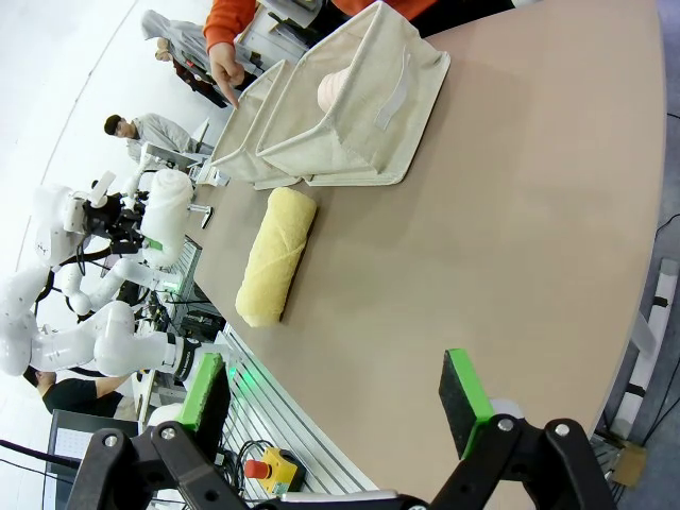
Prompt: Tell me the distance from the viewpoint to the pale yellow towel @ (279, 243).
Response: approx. 59.1 cm

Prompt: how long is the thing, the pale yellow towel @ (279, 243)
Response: approx. 22.1 cm

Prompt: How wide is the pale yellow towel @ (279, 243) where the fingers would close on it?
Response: approx. 7.8 cm

